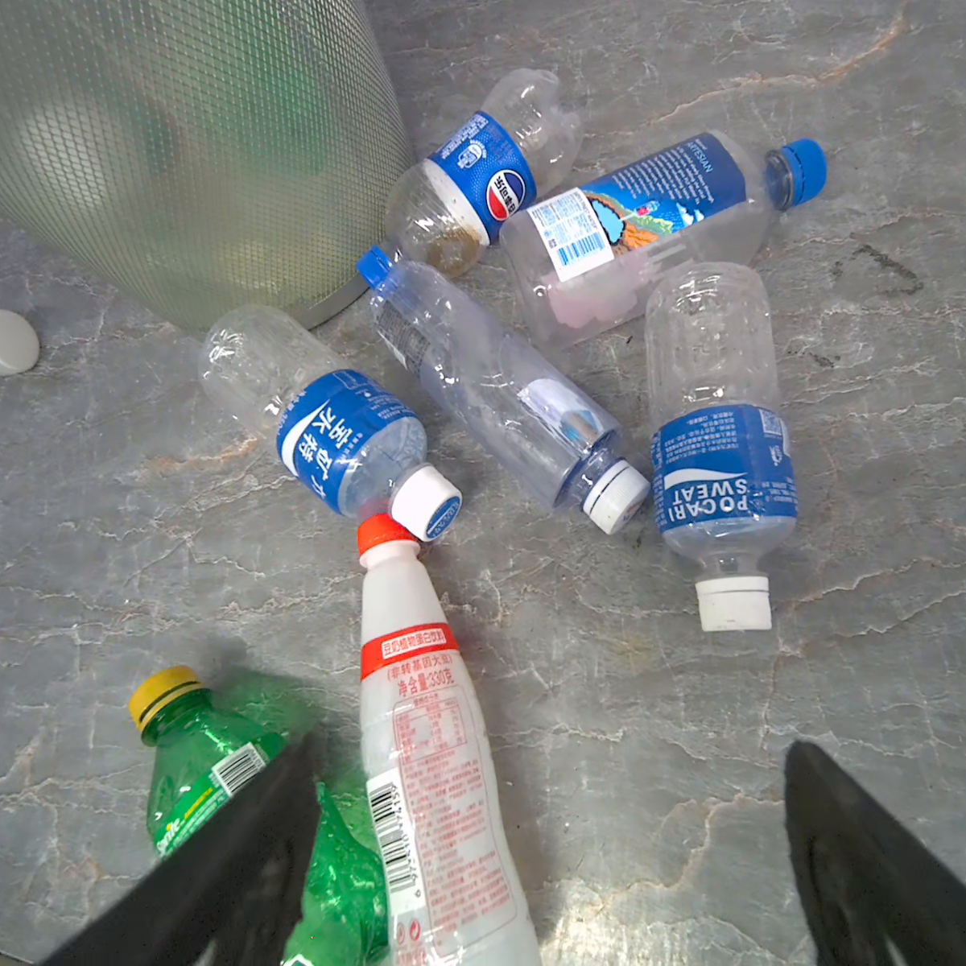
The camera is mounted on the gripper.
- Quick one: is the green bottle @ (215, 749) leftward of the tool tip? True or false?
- true
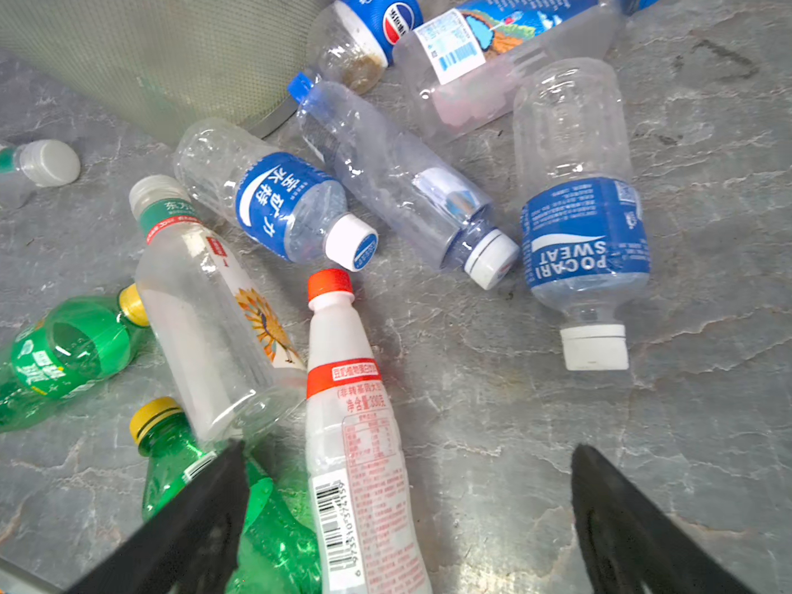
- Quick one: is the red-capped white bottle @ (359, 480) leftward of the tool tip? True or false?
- true
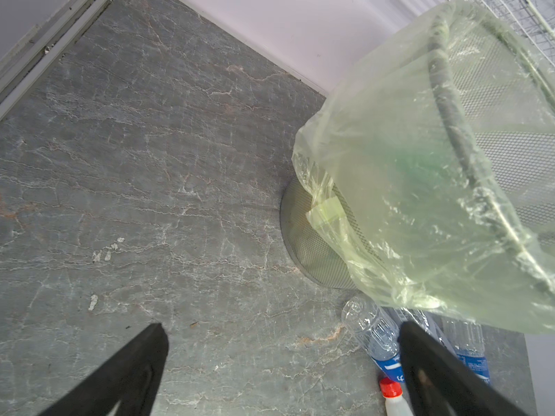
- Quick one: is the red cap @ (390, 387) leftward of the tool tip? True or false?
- false
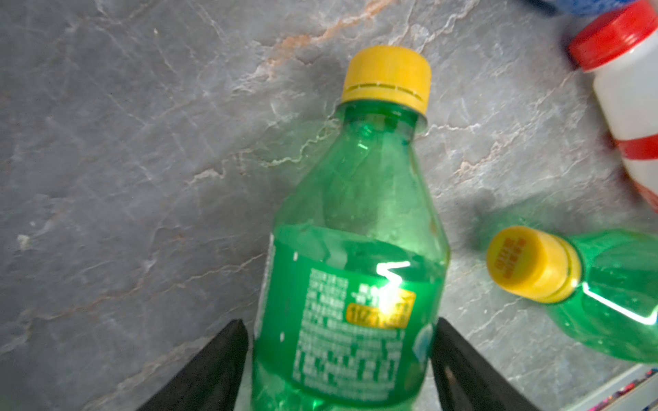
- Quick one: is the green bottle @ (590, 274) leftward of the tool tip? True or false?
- false
